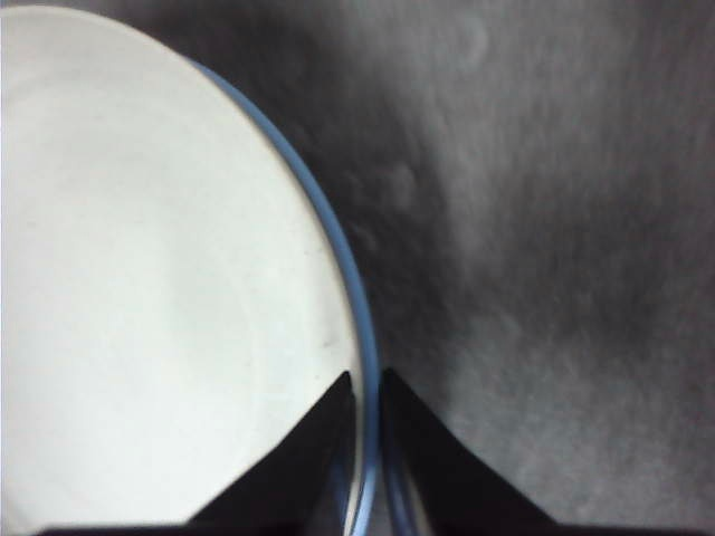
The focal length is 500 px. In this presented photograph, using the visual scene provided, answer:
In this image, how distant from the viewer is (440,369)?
0.147 m

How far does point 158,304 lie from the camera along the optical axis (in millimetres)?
170

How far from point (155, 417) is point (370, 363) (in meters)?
0.094

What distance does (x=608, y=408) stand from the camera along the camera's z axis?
0.132m

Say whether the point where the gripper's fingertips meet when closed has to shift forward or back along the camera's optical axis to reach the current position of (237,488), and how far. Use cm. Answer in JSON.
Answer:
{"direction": "back", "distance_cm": 4.9}

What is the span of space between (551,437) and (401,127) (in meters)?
0.097

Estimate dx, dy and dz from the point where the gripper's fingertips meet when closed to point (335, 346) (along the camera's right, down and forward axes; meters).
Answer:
(-0.010, -0.007, 0.018)

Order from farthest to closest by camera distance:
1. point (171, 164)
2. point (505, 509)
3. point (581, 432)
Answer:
point (171, 164)
point (581, 432)
point (505, 509)

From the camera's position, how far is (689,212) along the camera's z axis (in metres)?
0.125

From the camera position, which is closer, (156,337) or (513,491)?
(513,491)

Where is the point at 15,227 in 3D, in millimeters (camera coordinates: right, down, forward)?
(-131, -15, 189)

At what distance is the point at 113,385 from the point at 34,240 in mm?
62

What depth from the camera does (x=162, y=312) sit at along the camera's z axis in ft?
0.557

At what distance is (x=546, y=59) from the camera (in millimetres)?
136

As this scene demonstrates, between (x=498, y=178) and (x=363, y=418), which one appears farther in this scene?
(x=498, y=178)

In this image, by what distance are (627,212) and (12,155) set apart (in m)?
0.205

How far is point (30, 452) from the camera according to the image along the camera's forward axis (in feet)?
0.618

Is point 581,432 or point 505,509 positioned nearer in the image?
point 505,509

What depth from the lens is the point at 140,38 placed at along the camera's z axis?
0.148 m

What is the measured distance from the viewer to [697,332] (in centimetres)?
12.5

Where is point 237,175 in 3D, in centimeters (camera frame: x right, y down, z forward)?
(-3.9, -2.7, 15.2)

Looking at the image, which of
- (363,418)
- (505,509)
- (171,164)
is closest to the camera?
(505,509)

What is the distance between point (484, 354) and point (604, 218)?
49 millimetres

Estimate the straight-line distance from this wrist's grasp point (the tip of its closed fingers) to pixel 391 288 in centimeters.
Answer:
3.8

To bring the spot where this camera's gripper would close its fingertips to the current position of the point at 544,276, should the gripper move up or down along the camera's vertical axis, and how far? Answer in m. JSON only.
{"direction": "up", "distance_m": 0.027}

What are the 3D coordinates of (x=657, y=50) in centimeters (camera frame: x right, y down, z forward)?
(7.3, -5.4, 12.7)
